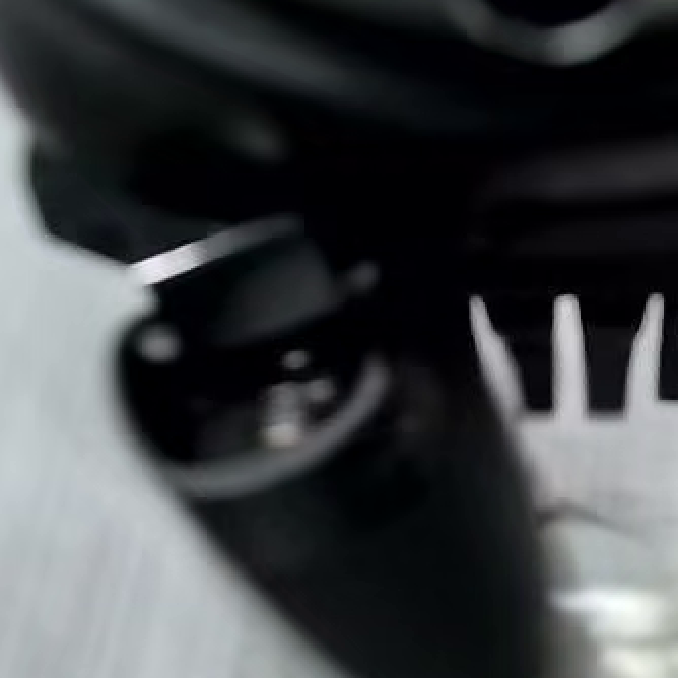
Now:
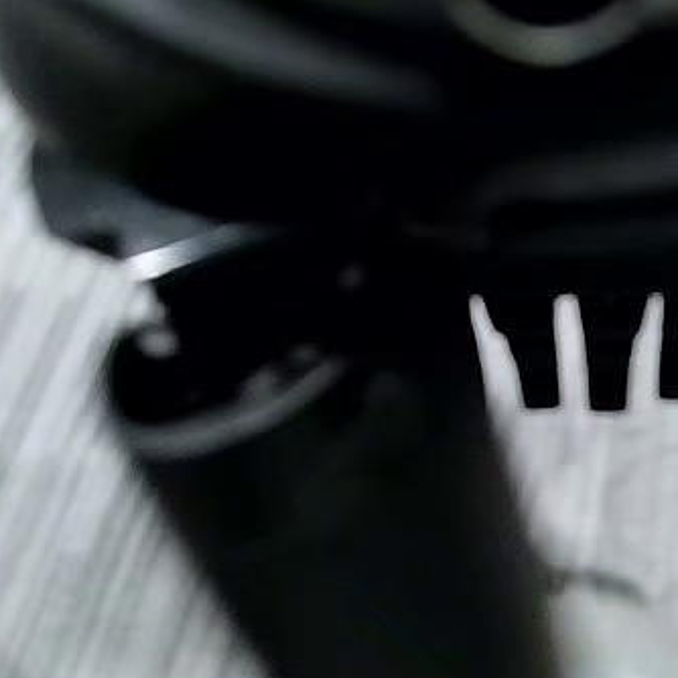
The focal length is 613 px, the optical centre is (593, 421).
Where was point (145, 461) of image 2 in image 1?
on the gripper
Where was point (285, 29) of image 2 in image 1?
on the gripper
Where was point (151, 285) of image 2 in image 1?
on the gripper
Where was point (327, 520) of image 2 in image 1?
on the gripper
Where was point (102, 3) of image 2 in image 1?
on the gripper
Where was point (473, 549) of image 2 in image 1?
on the gripper
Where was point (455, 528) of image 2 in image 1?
on the gripper
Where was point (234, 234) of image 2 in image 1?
on the gripper
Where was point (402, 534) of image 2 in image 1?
on the gripper
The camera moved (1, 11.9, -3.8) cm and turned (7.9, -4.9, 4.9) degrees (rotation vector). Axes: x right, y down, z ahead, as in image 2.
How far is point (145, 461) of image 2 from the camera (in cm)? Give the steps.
Match in image 1: it moves with the camera, so can't triangulate
Depth by eye ~ 5.2 cm
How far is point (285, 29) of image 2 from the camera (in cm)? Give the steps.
Match in image 1: it moves with the camera, so can't triangulate
Depth by eye ~ 4.5 cm
